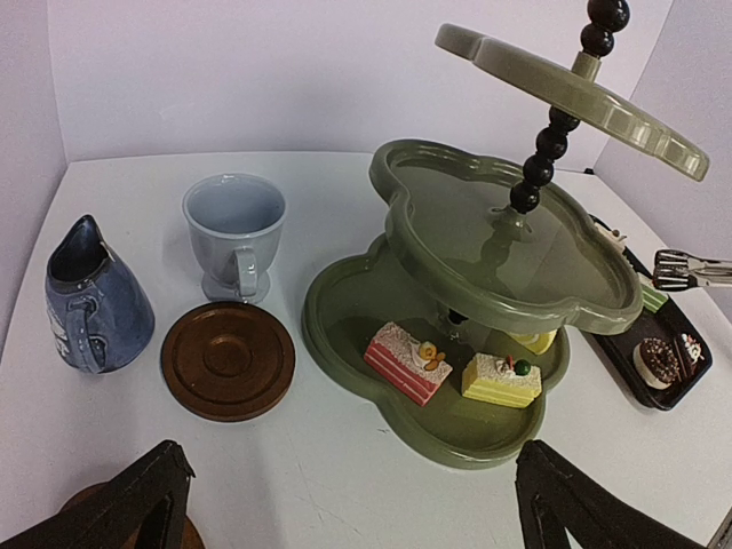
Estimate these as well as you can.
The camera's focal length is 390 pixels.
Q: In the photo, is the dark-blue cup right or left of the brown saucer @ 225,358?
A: left
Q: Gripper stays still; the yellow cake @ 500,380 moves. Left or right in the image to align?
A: left
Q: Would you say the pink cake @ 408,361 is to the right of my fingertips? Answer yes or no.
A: yes
